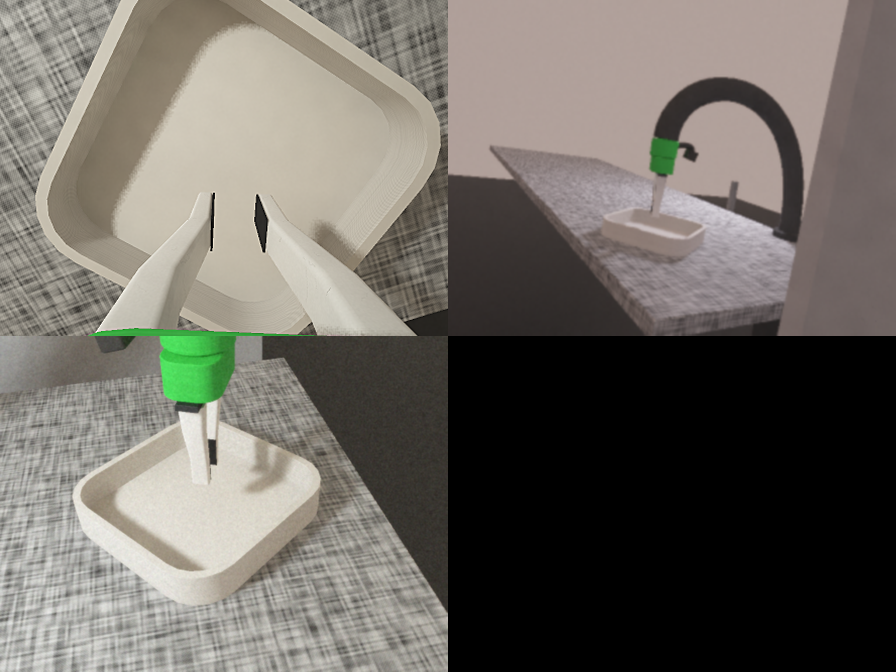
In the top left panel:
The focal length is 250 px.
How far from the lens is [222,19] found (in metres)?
0.159

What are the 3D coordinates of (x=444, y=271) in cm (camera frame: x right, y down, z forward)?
(17.6, 8.2, 21.1)

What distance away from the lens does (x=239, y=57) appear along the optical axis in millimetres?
165

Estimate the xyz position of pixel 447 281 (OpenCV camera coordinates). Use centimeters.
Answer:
(18.1, 9.2, 21.4)

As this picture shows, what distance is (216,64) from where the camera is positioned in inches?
6.53

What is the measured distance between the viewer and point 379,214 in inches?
6.46

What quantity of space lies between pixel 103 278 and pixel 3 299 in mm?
90

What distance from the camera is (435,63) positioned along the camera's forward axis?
17.2 centimetres

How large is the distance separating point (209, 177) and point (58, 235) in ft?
0.344

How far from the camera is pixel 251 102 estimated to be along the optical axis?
172 millimetres

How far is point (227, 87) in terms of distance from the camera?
0.170 metres

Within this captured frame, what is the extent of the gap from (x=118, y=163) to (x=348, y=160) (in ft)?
0.545

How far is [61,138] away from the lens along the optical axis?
144 mm

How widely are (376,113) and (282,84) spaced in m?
0.068

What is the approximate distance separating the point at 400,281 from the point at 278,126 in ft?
0.538

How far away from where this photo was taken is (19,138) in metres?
0.178

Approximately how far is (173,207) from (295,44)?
13.9 centimetres

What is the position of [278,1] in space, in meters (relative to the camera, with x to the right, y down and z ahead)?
(0.028, -0.086, 0.129)
